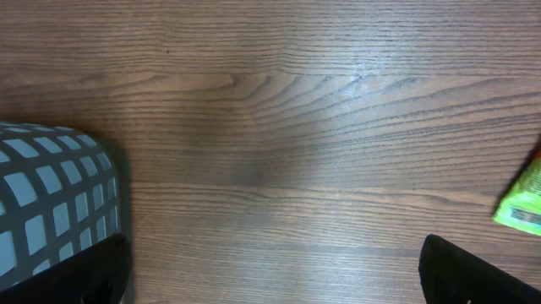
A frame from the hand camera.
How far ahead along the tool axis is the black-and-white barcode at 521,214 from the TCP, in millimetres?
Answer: Looks like 159 mm.
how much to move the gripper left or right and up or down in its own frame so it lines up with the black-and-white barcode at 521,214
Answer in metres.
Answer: You'd move 0.264 m to the right and 0.113 m down.
